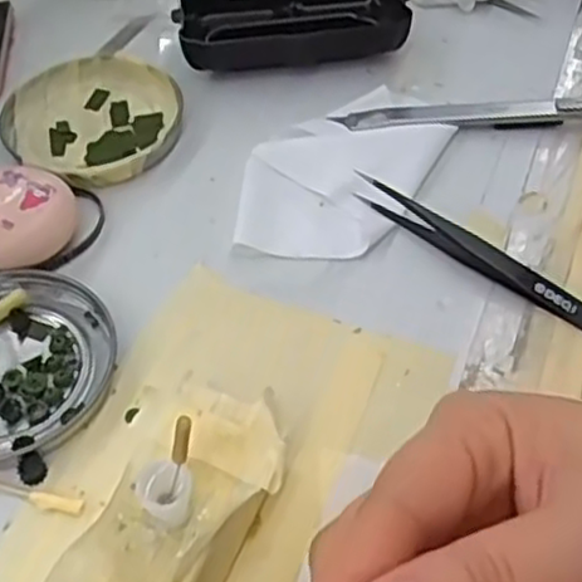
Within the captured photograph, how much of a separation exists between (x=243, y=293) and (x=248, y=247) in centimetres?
2.1

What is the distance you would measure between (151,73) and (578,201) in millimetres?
205

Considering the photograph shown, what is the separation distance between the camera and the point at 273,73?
1.323ft

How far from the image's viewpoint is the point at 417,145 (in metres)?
0.367

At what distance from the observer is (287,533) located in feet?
0.877

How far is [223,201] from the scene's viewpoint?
0.356 metres

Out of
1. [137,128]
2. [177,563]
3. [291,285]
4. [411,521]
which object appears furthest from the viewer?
[137,128]

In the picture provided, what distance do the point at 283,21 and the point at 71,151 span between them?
12.8 centimetres

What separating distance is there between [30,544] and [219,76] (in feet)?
0.751

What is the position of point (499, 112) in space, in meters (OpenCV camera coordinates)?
(0.095, -0.081, 0.379)

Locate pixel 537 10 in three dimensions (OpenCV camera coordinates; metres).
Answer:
(0.129, -0.148, 0.435)

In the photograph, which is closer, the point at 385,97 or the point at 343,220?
the point at 343,220

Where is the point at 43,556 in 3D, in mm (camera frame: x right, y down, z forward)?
(-77, 82, 270)

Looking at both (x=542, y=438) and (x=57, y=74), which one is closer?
(x=542, y=438)

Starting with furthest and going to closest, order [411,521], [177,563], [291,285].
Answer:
[291,285], [177,563], [411,521]

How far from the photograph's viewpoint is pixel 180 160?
374mm

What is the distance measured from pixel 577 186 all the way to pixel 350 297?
11.2 cm

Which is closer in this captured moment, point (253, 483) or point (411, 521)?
point (411, 521)

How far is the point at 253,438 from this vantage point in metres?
0.253

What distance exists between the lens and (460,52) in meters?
0.417

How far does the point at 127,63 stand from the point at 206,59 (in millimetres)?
38

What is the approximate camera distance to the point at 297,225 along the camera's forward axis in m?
0.347

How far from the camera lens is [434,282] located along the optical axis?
33.1 cm
